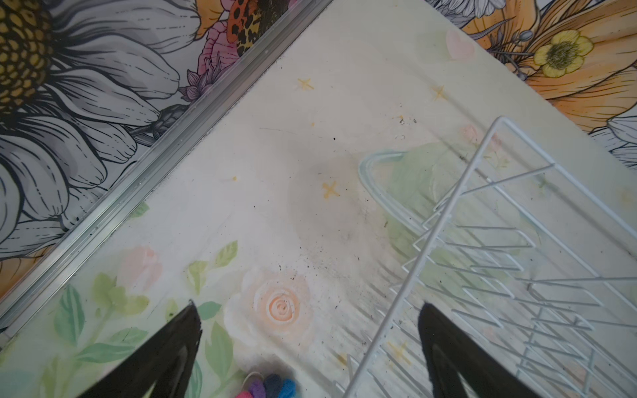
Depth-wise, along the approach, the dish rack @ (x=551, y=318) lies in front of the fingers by 12 centimetres.
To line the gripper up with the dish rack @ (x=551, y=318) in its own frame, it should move 31 centimetres right and 18 centimetres down.
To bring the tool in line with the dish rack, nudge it right.
